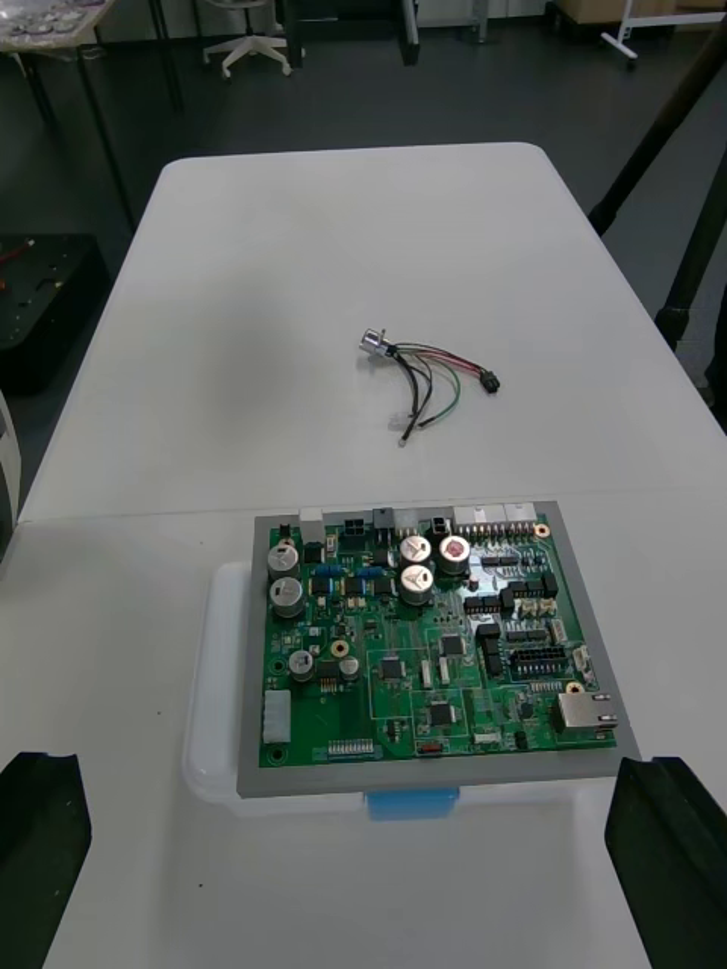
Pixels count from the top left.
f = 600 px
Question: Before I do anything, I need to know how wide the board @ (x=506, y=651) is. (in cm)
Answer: 17.2 cm

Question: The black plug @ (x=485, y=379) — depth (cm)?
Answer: 67.4 cm

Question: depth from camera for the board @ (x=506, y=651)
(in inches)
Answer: 12.5 in

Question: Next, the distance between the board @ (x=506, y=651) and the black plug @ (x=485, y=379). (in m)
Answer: 0.420 m

